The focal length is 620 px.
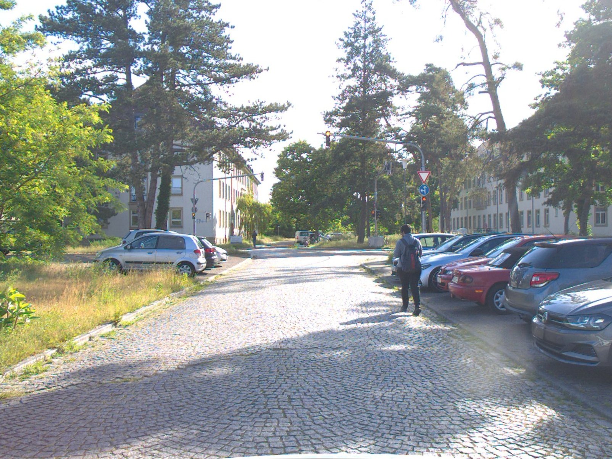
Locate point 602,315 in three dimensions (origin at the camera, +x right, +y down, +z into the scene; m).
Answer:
(3.20, 0.89, 6.61)

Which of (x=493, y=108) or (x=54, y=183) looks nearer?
(x=54, y=183)

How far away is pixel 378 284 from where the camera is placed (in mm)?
19535

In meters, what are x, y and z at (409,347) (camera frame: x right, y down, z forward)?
(1.40, 1.53, 8.38)

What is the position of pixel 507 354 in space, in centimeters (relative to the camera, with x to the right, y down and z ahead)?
(272, 160, 829)

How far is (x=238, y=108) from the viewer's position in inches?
1787

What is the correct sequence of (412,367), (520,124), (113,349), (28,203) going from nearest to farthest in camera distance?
1. (412,367)
2. (113,349)
3. (28,203)
4. (520,124)

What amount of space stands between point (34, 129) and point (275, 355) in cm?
1817

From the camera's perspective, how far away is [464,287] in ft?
39.7

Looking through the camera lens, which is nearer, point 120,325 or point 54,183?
point 120,325

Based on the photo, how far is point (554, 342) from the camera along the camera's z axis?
7.07m

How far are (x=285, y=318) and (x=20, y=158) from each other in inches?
475

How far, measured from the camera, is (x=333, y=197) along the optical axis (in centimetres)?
6255

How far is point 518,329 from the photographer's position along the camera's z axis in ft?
33.0

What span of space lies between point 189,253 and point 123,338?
1167 cm

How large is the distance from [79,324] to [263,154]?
105ft

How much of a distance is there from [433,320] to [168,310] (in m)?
5.53

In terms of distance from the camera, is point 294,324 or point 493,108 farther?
point 493,108

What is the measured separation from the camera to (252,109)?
1647 inches

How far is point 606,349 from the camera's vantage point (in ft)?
20.8

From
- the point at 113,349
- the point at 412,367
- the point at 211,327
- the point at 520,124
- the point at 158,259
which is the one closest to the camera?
the point at 412,367

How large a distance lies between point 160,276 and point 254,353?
424 inches

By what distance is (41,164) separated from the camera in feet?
65.2
